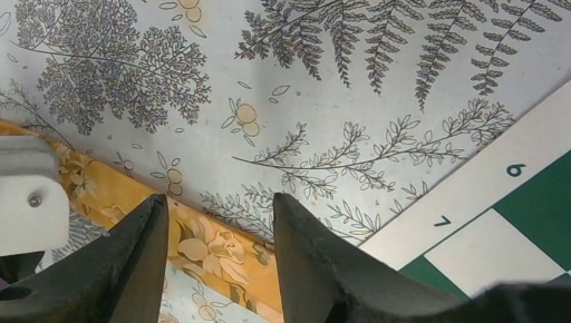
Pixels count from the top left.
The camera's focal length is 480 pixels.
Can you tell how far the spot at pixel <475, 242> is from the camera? 0.212 m
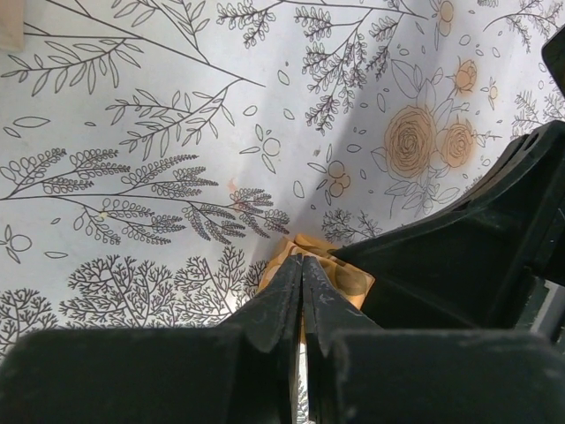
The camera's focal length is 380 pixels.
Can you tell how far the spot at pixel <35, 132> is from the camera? 0.126 m
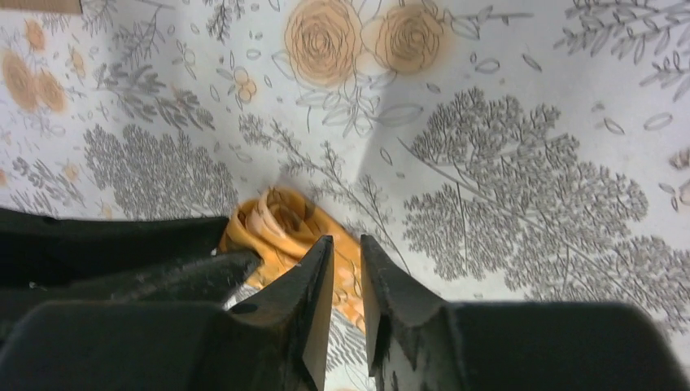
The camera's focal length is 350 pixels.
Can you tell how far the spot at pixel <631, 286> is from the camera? 0.141 m
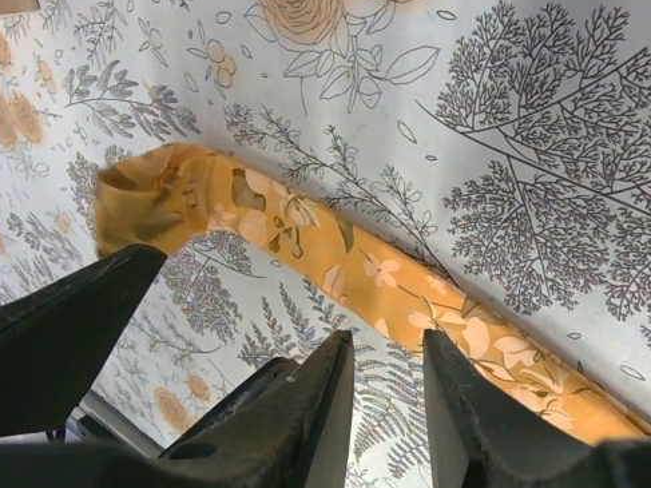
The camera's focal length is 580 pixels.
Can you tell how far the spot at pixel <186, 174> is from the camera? 0.243 m
